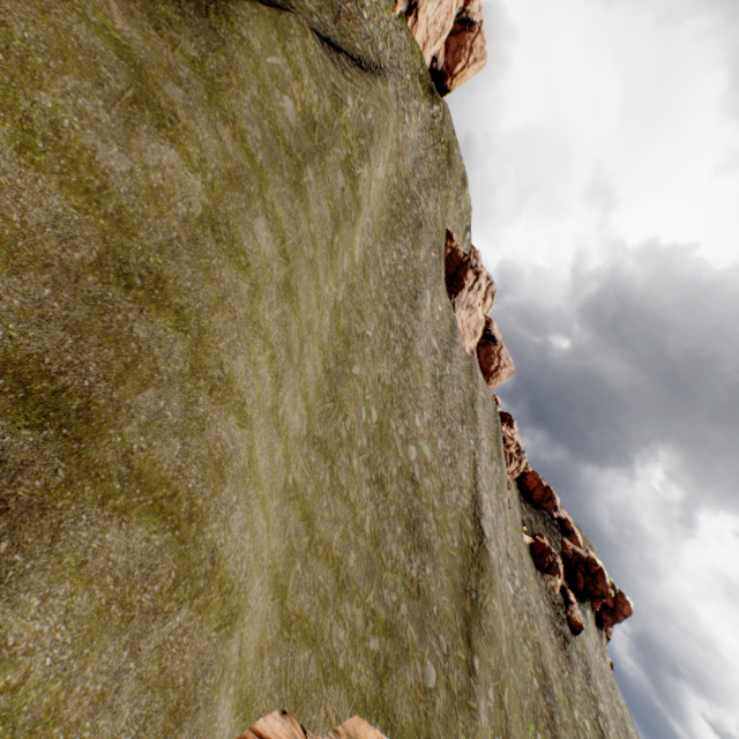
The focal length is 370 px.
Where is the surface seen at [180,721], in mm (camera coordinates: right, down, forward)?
(-4026, 7497, 7879)

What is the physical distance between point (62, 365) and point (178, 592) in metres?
5.14

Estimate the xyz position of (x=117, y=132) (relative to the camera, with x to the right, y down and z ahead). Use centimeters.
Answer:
(-599, -563, 877)

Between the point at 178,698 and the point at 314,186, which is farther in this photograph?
the point at 314,186

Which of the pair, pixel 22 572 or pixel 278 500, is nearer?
pixel 22 572

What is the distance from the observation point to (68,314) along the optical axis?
24.2 ft

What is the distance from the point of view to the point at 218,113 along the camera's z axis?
12.3 meters

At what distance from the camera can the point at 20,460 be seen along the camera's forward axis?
6.20 m

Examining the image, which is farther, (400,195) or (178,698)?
(400,195)

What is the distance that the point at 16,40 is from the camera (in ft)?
23.8

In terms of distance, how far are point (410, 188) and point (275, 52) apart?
91.7ft

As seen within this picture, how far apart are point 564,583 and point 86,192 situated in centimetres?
7193

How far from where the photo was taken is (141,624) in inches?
282

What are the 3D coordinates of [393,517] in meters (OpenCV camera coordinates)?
(1.50, 9.41, 23.42)

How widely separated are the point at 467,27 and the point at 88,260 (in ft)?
229

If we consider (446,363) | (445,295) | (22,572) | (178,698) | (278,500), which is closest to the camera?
(22,572)

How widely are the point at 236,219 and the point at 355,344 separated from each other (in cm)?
1277

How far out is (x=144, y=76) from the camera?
984 centimetres

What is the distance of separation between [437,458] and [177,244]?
2737 centimetres

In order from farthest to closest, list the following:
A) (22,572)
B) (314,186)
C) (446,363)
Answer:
1. (446,363)
2. (314,186)
3. (22,572)

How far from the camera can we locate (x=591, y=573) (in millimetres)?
60312

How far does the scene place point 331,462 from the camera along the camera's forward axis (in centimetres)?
1880

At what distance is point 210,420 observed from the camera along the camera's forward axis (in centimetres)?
925
